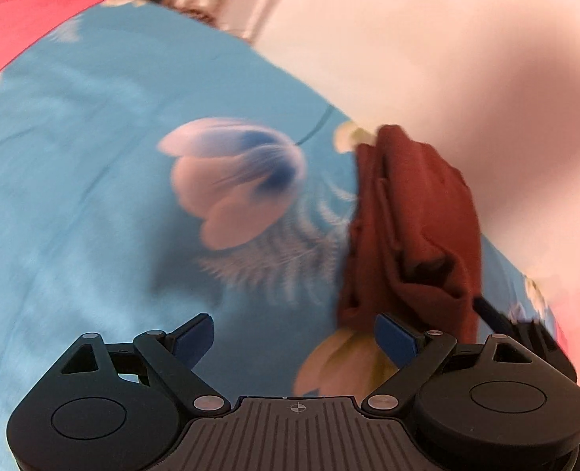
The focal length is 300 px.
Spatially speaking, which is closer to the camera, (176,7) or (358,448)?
(358,448)

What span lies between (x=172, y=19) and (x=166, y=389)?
0.405m

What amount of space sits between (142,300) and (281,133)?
0.215 metres

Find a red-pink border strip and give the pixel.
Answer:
(19, 19)

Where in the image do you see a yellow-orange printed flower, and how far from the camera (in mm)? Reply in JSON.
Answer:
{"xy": [343, 365], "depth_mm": 232}

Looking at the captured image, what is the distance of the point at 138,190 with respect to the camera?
0.661 feet

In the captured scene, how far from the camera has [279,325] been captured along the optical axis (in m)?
0.220

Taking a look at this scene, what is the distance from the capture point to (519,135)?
0.341m

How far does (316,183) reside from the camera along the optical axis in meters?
0.299

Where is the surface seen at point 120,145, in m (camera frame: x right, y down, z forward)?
(-0.138, -0.075, 0.205)

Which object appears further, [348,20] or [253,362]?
[348,20]

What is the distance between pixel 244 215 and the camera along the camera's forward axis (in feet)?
0.798

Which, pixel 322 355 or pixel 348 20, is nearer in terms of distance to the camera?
pixel 322 355

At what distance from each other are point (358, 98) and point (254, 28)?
0.180 m

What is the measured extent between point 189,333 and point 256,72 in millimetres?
322

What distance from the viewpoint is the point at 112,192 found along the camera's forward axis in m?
0.190

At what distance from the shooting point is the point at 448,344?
0.084m

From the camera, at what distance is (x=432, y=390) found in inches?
2.34

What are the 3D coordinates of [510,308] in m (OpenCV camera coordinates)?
(0.435, 0.140, 0.453)
